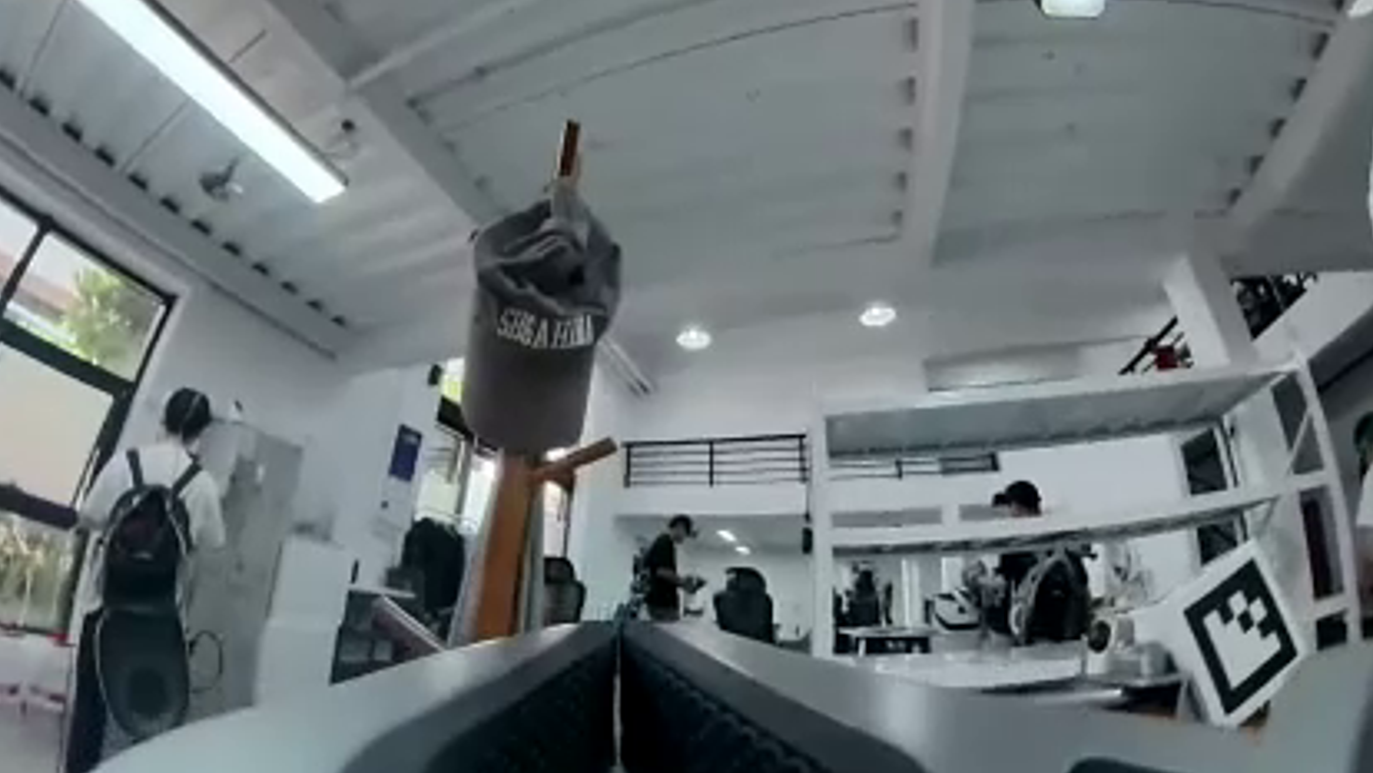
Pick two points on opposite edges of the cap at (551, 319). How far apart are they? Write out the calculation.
Actual span ≈ 11.9 cm
Edge pixels: (472, 312), (608, 324)
Apparent span = √((608 − 472)² + (324 − 312)²) = 137 px
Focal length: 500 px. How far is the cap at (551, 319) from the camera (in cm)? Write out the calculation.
Distance from the camera = focal length × actual span / apparent span = 500 × 11.9 / 137 = 43.4 cm
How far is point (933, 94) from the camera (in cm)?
142.0
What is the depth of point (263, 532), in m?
2.446
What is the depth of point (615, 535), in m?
6.845
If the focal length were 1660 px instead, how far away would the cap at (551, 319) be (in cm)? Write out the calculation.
Distance from the camera = focal length × actual span / apparent span = 1660 × 11.9 / 137 = 144.2 cm
